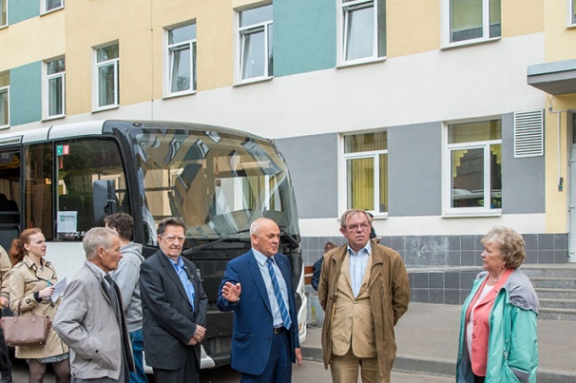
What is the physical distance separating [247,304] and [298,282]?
3.50m

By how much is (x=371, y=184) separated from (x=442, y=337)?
237 inches

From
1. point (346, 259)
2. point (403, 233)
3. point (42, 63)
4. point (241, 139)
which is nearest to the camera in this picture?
point (346, 259)

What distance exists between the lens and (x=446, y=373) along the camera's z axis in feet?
28.4

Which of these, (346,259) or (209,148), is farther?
(209,148)

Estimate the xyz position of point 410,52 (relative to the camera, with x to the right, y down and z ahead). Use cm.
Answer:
(245, -277, 1513)

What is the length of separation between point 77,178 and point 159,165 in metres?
1.10

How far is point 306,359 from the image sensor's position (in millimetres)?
9955

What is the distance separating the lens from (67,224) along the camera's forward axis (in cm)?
867

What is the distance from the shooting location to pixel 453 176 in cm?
1465

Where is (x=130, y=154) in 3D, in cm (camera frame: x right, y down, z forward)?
(-167, -39, 806)

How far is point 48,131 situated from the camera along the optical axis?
8997mm

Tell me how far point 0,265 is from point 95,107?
13665 millimetres

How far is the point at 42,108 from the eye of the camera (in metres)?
23.3

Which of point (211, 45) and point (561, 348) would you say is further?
point (211, 45)

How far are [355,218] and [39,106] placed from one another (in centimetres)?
1992

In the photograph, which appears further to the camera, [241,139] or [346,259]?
[241,139]

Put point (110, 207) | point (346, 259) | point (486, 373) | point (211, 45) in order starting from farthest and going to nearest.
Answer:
point (211, 45), point (110, 207), point (346, 259), point (486, 373)

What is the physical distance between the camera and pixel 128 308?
6310 mm

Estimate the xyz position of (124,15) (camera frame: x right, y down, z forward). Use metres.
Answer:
(-4.40, -4.72, 20.65)

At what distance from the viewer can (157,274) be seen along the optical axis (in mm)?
5545

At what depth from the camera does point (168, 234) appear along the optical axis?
564cm

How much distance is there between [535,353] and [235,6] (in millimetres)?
14790
